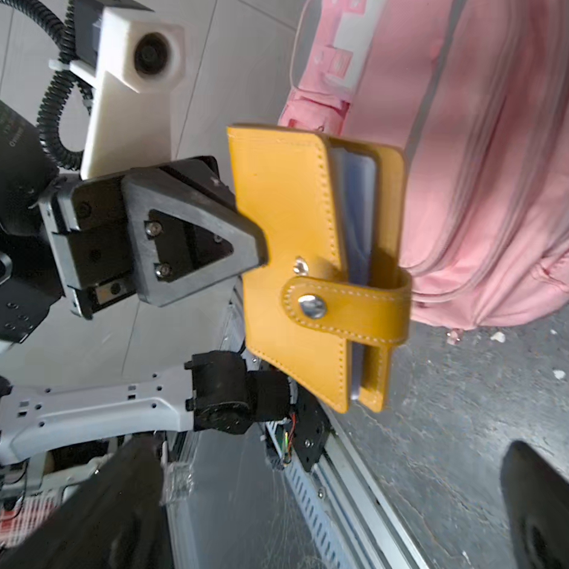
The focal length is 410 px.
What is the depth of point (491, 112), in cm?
26.4
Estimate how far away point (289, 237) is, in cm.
16.2
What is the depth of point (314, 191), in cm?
14.4
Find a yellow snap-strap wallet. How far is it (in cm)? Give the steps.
Location: (300, 252)
Edge pixels: (316, 132), (327, 405)
Span in the image = sqrt((327 - 316)^2 + (405 - 132)^2) = 273 px
Physical span ≈ 10.3 cm
Depth = focal length * physical span / span in the image = 410 * 10.3 / 273 = 15.5 cm
